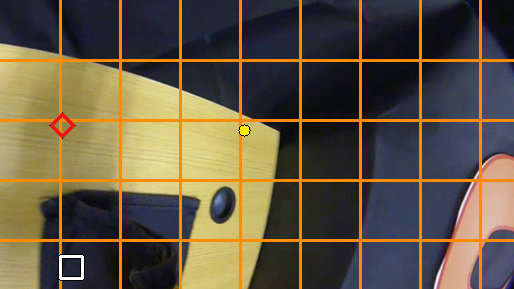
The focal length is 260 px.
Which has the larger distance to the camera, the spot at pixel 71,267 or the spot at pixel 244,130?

The spot at pixel 244,130 is further.

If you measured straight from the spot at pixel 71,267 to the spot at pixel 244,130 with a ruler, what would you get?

It's about 12 inches.

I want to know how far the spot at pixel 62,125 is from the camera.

The spot at pixel 62,125 sits about 7 inches away.

